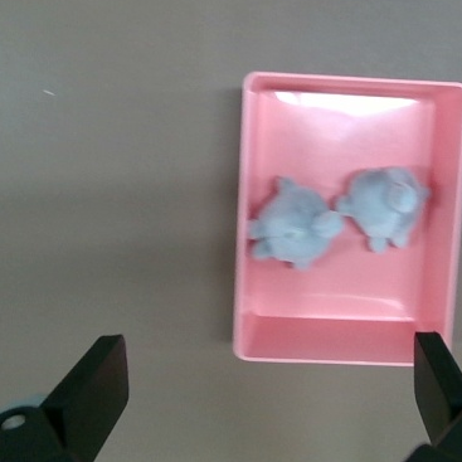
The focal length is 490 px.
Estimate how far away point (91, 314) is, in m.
0.640
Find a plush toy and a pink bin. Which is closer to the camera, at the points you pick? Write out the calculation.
Plush toy: at (295, 228), depth: about 55.9 cm
Pink bin: at (312, 130), depth: about 61.9 cm
Compare the depths: 55.9 < 61.9
Answer: plush toy
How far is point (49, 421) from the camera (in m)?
0.110
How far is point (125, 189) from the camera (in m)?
0.622
